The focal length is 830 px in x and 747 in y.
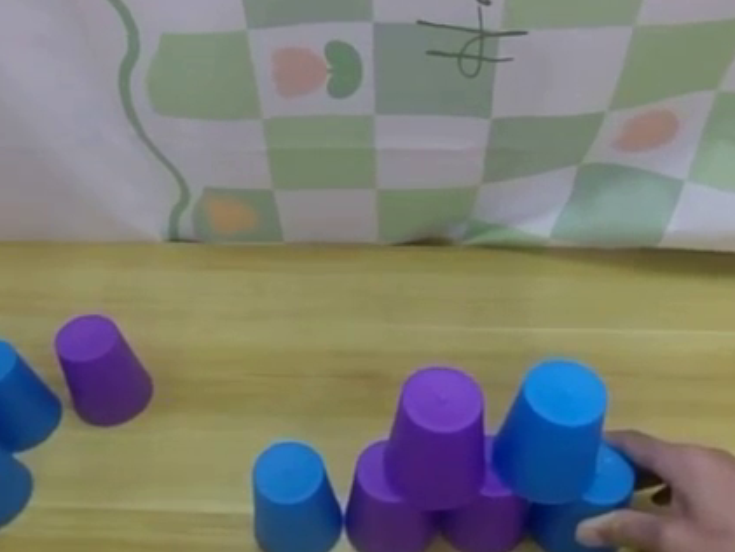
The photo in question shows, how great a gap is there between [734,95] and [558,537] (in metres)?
0.362

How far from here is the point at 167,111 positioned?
61.4 centimetres

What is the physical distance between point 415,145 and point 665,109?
7.54 inches

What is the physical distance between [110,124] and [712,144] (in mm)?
466

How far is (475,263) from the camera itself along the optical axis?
0.736 meters

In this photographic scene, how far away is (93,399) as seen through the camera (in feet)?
2.024

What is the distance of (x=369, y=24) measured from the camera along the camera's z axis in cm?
54.6

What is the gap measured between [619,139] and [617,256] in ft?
0.419

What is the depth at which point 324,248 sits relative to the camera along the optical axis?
754 millimetres

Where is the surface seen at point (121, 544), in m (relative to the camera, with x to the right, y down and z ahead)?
(-0.165, 0.198, 0.580)

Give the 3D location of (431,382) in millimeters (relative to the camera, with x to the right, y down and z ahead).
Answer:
(34, 62, 457)

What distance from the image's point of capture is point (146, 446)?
631mm

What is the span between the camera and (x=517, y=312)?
0.699 metres

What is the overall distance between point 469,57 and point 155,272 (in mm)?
360

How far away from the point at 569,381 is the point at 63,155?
0.455 meters

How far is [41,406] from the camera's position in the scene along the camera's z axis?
632mm

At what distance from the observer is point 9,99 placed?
0.624 metres

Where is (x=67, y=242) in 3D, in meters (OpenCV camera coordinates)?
(-0.280, -0.036, 0.772)
